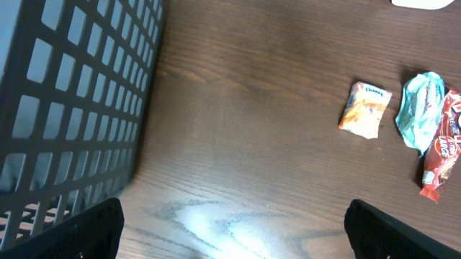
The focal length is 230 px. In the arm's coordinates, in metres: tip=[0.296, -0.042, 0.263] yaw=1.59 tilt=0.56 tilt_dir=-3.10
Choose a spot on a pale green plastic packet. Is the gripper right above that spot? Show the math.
Pale green plastic packet: pixel (420, 114)
Where the gripper would land: (233, 170)
Error right in the image: about 0.263 m
Error up in the image: about 0.083 m
Image right, in the arm's axes = (cos(yaw), sin(yaw)) = (cos(1.59), sin(1.59)) = (-0.019, 1.000)
Image up, in the arm's axes = (-sin(yaw), cos(yaw)) = (-1.000, -0.019)
Move = error right * image right + error up * image up = 0.263 * (-0.019, 1.000) + 0.083 * (-1.000, -0.019) = (-0.088, 0.261) m
New position = tip + move = (0.296, -0.042) + (-0.088, 0.261) = (0.208, 0.219) m
Distance to move = sqrt((-0.088)^2 + 0.261^2) = 0.275 m
Lined up (within 0.02 m)? 0.275 >= 0.02, so no
